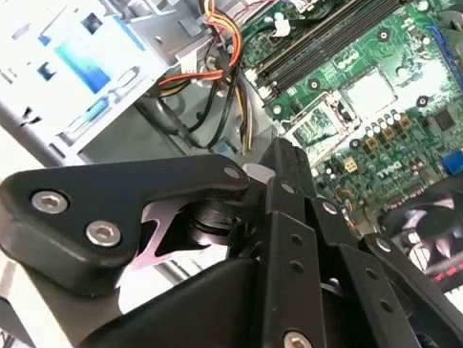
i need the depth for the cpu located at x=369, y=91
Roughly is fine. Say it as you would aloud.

Fourteen inches.

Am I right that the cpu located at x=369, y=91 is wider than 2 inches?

No.

